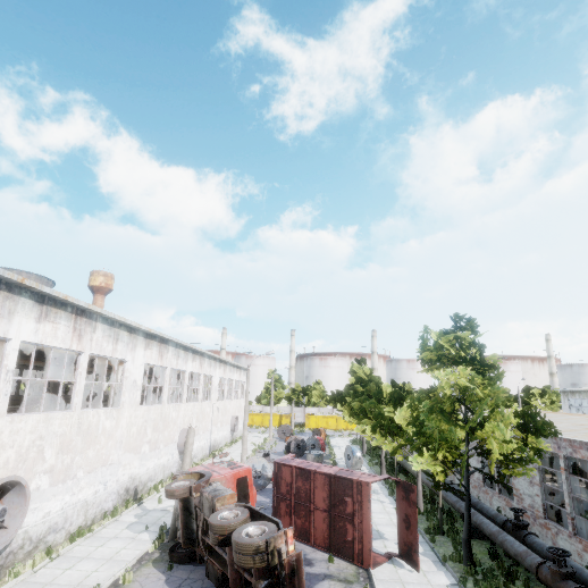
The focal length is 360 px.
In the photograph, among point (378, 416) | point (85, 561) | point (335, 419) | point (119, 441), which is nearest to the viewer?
point (85, 561)

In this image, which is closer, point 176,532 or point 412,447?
point 412,447

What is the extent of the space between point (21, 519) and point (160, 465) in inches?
523

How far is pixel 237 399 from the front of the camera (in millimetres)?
50078

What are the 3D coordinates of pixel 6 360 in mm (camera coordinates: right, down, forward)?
(-9944, 2360, 12118)

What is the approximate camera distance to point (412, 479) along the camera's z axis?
28409 millimetres

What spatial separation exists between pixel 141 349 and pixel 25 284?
9.96 metres

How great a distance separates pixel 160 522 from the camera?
56.8 feet

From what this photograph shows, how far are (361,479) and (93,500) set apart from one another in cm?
1278

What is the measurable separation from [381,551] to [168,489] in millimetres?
9397

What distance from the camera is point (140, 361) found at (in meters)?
21.5

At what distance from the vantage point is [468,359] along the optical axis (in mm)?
15751

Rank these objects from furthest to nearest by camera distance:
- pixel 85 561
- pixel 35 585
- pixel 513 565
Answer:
pixel 513 565 > pixel 85 561 > pixel 35 585

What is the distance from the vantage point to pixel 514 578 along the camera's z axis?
13.1 meters

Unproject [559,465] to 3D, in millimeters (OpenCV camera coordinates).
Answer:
(23601, 15547, 32457)

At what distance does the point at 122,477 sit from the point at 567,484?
21518mm

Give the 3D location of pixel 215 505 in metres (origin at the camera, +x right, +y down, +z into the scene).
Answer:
(-2.67, 7.20, 11.81)

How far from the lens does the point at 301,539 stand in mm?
15674

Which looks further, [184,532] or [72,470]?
[72,470]

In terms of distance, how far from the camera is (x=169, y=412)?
25840 mm

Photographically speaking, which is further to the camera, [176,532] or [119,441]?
[119,441]

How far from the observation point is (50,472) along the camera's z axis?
13.9 m

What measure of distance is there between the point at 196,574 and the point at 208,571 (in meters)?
0.63
